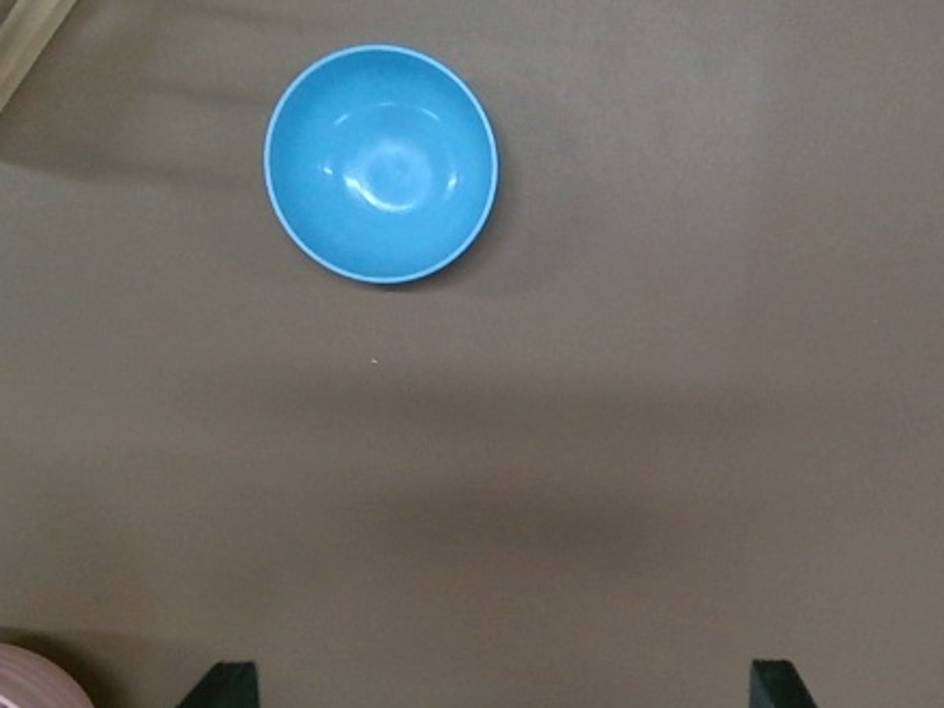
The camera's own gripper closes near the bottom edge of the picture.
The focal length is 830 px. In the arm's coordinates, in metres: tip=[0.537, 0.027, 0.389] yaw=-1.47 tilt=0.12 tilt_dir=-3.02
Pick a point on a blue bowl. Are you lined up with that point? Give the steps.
Blue bowl: at (378, 159)
Spot straight below the gripper: (543, 335)
Error right in the image ≈ -0.100 m
Error up in the image ≈ 0.116 m
Image right, in the arm's axes = (cos(yaw), sin(yaw)) = (cos(-1.47), sin(-1.47)) = (0.101, -0.995)
Image up, in the arm's axes = (-sin(yaw), cos(yaw)) = (0.995, 0.101)
Move = error right × image right + error up × image up = -0.100 × (0.101, -0.995) + 0.116 × (0.995, 0.101) = (0.105, 0.111) m
New position = tip + move = (0.537, 0.027) + (0.105, 0.111) = (0.642, 0.138) m
Distance to move = √(0.105² + 0.111²) = 0.153 m
Lined up (within 0.02 m)? 0.153 ≥ 0.02, so no
